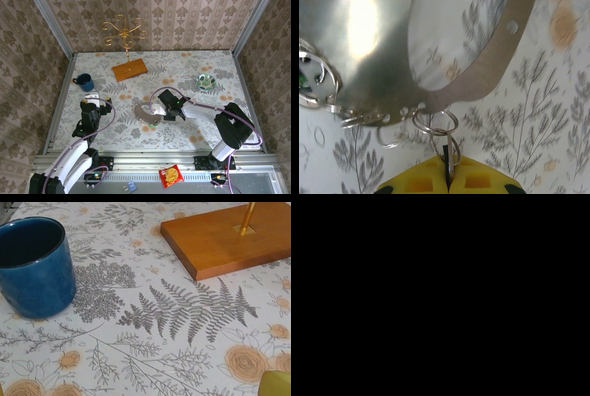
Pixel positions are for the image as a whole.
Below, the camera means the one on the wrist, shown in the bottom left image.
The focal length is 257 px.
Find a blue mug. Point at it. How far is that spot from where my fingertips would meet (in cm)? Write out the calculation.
Where the fingertips would meet: at (130, 386), depth ≈ 9.4 cm
Blue mug: at (27, 266), depth ≈ 23.4 cm
Forward = object depth - fingertip depth = 23.4 - 9.4 = 14.0 cm
Right of the fingertips ≈ -9.1 cm
Down from the fingertips ≈ -5.8 cm
Total distance = √(forward² + right² + down²) = √(14.0² + (-9.1)² + (-5.8)²) = 17.7 cm
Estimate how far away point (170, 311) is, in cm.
29.7
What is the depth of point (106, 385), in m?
0.24
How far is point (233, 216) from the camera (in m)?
0.39
